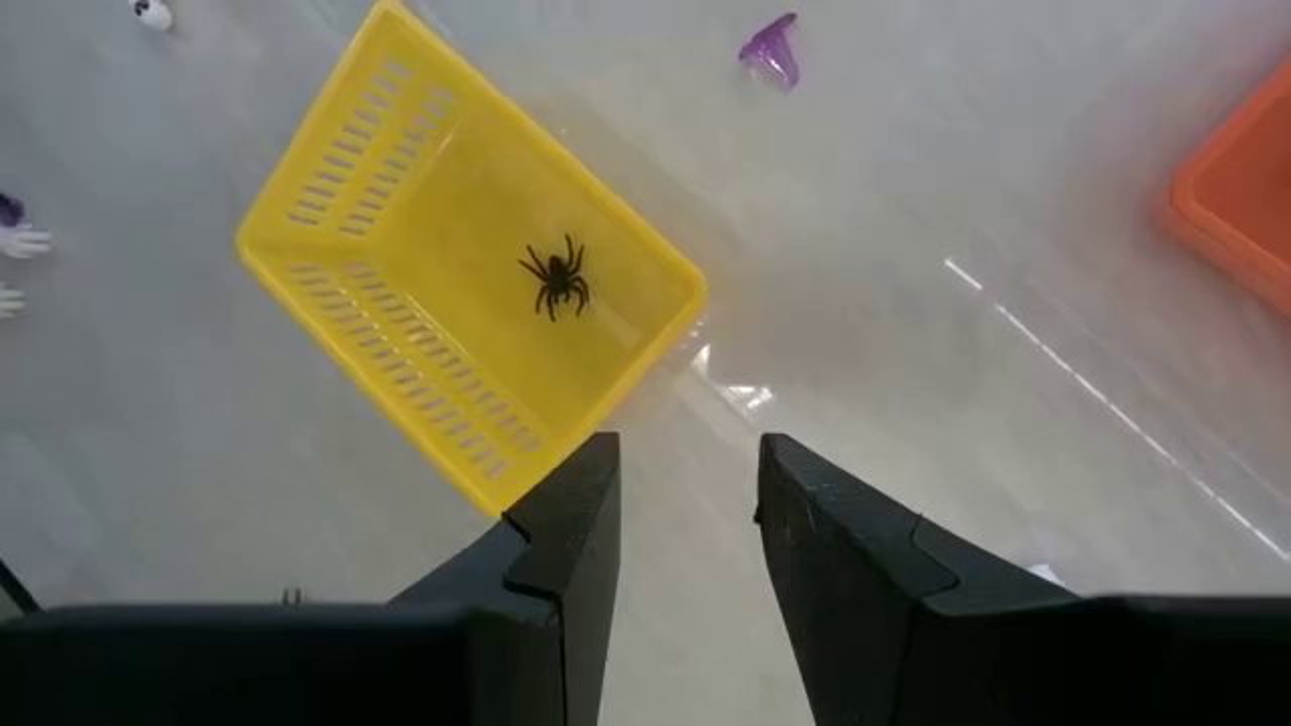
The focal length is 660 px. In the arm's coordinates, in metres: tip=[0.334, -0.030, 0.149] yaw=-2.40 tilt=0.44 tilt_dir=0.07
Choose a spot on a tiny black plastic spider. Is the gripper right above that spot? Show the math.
Tiny black plastic spider: pixel (561, 281)
Where the gripper would land: (806, 375)
Offset right in the picture ≈ -0.097 m
Offset up in the picture ≈ 0.036 m
Picture right, in the arm's axes = (cos(yaw), sin(yaw)) = (cos(-2.40), sin(-2.40)) = (-0.737, -0.675)
Picture up, in the arm's axes = (-sin(yaw), cos(yaw)) = (0.675, -0.737)
Move = offset right × picture right + offset up × picture up = -0.097 × (-0.737, -0.675) + 0.036 × (0.675, -0.737) = (0.096, 0.039) m
New position = tip + move = (0.334, -0.030) + (0.096, 0.039) = (0.430, 0.009) m
Distance to move = √(0.096² + 0.039²) = 0.104 m
Lined up (within 0.02 m)? 0.104 ≥ 0.02, so no
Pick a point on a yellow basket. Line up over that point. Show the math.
Yellow basket: pixel (424, 182)
Where the gripper would land: (806, 375)
Offset right in the picture ≈ -0.160 m
Offset up in the picture ≈ 0.079 m
Picture right, in the arm's axes = (cos(yaw), sin(yaw)) = (cos(-2.40), sin(-2.40)) = (-0.737, -0.675)
Picture up, in the arm's axes = (-sin(yaw), cos(yaw)) = (0.675, -0.737)
Move = offset right × picture right + offset up × picture up = -0.160 × (-0.737, -0.675) + 0.079 × (0.675, -0.737) = (0.171, 0.050) m
New position = tip + move = (0.334, -0.030) + (0.171, 0.050) = (0.505, 0.020) m
Distance to move = √(0.171² + 0.050²) = 0.178 m
Lined up before the move (within 0.02 m)? 0.178 ≥ 0.02, so no
